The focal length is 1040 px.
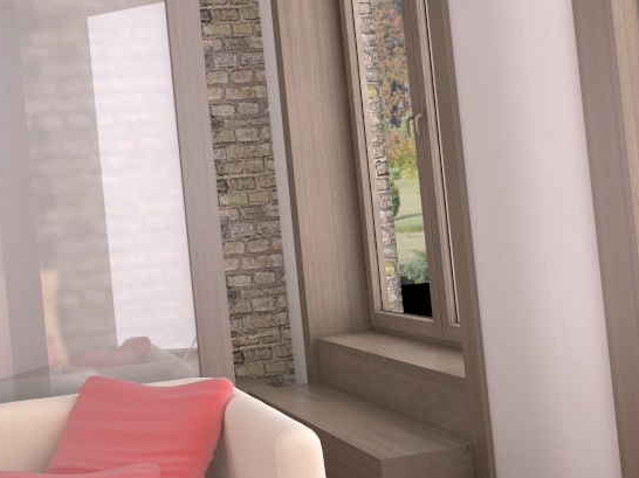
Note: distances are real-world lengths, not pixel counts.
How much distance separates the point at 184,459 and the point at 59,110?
1.13 meters

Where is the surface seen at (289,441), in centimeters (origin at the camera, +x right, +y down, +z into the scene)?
(-6, 40, 208)

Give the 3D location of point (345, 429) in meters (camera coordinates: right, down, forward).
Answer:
(0.11, 0.81, 4.47)

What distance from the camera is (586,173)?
335 centimetres

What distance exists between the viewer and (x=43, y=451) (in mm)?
2675

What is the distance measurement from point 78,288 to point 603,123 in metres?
1.68

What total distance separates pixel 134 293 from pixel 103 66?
26.6 inches

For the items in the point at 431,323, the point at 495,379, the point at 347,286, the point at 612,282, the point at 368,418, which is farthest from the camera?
the point at 347,286

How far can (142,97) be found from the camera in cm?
302

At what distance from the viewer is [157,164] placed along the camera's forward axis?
120 inches

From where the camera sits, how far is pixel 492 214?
374cm

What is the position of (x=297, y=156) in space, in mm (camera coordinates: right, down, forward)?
(-120, -457, 5699)

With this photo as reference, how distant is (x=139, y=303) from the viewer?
302 cm

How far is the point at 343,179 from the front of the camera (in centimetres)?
579

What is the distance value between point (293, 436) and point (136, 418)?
23.1 inches

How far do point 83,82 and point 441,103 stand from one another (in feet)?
4.98

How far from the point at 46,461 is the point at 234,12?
387 centimetres

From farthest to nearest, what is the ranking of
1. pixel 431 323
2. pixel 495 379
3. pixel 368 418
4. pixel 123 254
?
pixel 431 323, pixel 368 418, pixel 495 379, pixel 123 254

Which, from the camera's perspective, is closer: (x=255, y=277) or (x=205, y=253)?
(x=205, y=253)

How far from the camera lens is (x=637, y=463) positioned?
3318 millimetres

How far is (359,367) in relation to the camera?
5.13 m

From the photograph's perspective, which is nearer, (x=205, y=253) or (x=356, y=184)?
(x=205, y=253)

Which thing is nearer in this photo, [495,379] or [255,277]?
[495,379]
